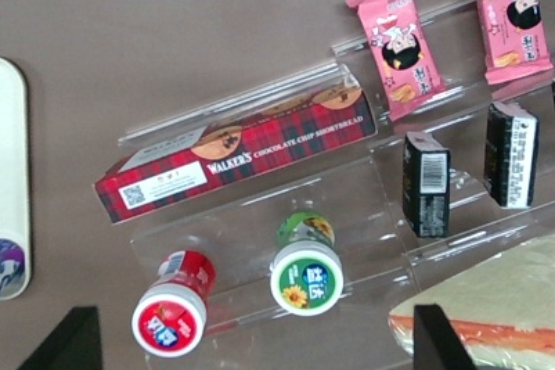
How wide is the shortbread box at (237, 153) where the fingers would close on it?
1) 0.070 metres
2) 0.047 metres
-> 2
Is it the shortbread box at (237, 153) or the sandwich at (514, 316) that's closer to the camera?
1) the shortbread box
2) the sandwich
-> 2
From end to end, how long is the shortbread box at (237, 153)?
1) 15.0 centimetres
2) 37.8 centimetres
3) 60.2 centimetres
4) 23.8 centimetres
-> 4
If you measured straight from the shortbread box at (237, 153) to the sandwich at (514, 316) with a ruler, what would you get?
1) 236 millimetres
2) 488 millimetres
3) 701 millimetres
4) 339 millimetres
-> 1
